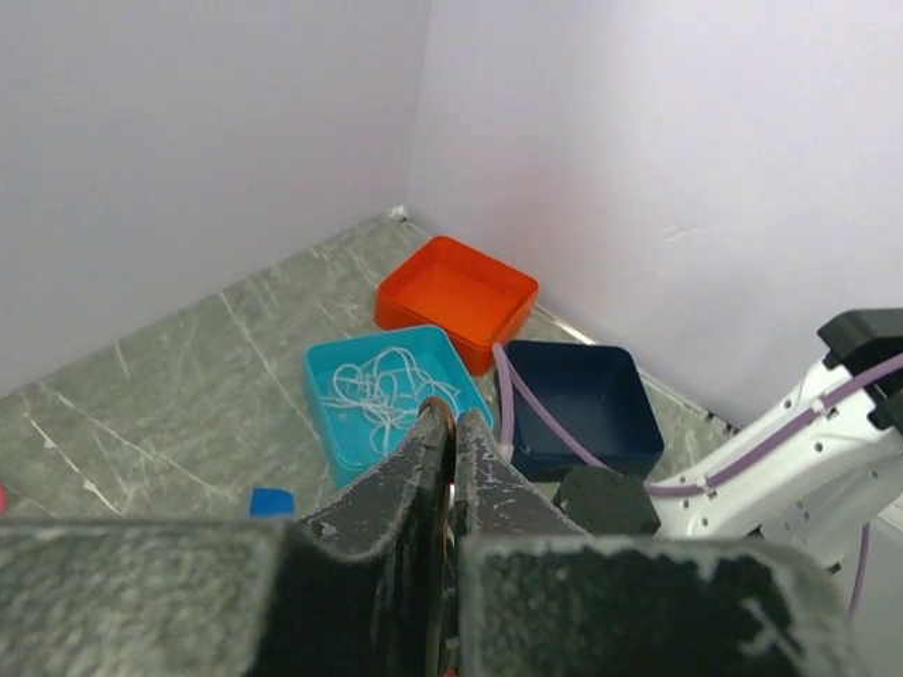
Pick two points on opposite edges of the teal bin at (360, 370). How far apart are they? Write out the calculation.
True span ≈ 20.0 cm
Opposite edges: (315, 421), (460, 360)
Span in the image = √((460 − 315)² + (421 − 360)²) = 157 px
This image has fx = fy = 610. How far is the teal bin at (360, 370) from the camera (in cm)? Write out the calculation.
Depth = focal length × true span ÷ span in the image = 610 × 20.0 ÷ 157 = 77.7 cm
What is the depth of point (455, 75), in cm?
90.8
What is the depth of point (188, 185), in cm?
71.8
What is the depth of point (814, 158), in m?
0.679
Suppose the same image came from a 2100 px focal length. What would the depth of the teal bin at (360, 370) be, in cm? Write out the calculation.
Depth = focal length × true span ÷ span in the image = 2100 × 20.0 ÷ 157 = 267.5 cm
